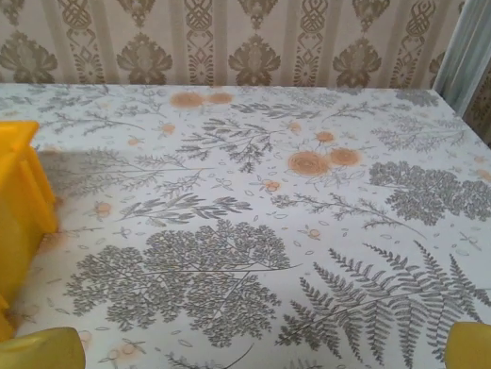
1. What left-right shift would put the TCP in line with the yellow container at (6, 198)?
left by 6.0 in
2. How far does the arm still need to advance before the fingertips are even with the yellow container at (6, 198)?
5.1 in
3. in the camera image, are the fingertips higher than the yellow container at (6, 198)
no
